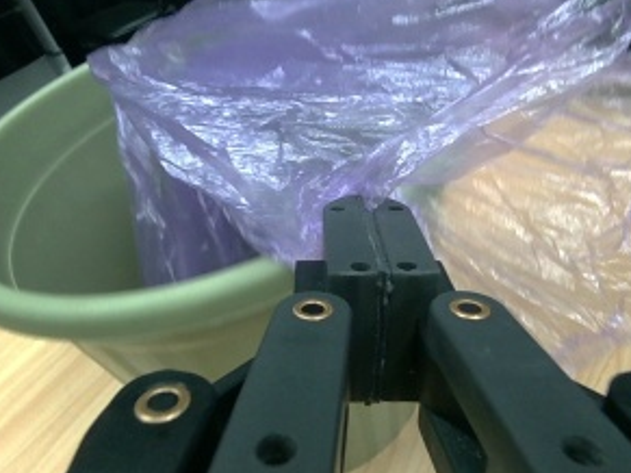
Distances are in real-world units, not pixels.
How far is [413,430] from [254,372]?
0.246m

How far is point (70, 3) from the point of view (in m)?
1.927

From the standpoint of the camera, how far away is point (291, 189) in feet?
0.445

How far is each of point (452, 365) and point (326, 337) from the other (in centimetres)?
1.8

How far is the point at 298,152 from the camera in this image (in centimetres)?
15.1

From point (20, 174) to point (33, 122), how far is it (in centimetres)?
2.9

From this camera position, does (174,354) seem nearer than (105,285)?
Yes

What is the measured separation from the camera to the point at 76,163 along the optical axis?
253mm

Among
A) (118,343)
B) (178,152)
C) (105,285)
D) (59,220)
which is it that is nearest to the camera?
(118,343)

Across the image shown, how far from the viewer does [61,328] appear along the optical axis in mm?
122

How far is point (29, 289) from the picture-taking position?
0.659 ft

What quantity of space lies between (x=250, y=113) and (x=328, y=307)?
11.1 centimetres

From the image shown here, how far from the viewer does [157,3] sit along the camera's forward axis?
1.850m

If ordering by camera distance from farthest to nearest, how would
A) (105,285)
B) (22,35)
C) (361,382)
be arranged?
1. (22,35)
2. (105,285)
3. (361,382)

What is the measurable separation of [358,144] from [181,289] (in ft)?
0.238

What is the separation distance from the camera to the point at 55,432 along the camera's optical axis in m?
0.325

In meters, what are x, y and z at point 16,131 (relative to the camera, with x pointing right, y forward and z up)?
(-0.141, 0.223, 0.050)

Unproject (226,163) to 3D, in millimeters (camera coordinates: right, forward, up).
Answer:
(-28, 149, 23)

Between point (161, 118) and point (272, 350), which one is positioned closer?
point (272, 350)

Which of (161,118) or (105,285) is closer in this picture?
(161,118)

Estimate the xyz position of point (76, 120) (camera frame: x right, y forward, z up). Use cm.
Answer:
(-12.7, 25.2, 6.2)

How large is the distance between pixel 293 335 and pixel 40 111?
0.227 m

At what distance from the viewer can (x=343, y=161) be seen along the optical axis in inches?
5.67
